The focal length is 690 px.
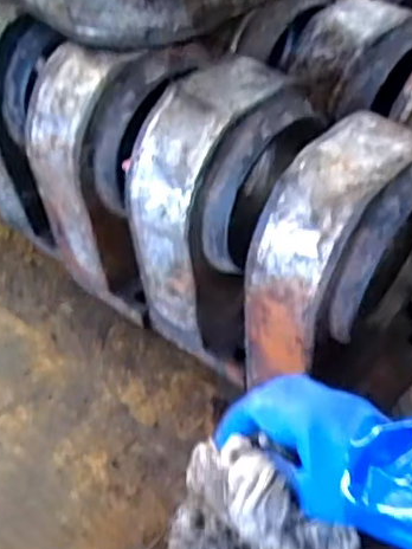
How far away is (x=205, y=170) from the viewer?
64.0 centimetres

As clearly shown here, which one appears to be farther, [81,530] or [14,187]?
[14,187]

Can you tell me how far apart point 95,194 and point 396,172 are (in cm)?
33.4

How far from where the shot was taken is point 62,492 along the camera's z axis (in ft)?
2.374

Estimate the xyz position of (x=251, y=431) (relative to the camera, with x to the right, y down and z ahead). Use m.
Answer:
(0.035, 0.116, 0.510)

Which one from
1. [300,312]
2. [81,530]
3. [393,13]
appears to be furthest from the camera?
[393,13]

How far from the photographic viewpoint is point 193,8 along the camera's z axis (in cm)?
73.4

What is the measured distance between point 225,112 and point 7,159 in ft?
1.104

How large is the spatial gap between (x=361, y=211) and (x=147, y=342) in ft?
1.263

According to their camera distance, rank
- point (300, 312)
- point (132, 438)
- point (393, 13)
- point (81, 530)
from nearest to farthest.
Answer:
point (300, 312) → point (81, 530) → point (132, 438) → point (393, 13)

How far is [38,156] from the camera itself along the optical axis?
2.541ft

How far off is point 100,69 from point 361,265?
34.0 centimetres

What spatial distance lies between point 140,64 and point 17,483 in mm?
442

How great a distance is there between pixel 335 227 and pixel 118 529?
1.188 ft

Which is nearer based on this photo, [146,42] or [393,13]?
[146,42]

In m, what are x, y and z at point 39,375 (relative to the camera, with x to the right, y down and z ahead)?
(-0.186, 0.115, 0.816)

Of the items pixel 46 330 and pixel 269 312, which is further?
pixel 46 330

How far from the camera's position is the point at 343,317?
60.6cm

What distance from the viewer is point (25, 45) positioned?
2.547ft

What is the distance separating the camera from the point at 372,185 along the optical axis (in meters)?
0.567

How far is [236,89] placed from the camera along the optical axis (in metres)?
0.677

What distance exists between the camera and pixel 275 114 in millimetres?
666

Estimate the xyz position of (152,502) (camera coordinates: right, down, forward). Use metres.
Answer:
(-0.052, 0.229, 0.705)
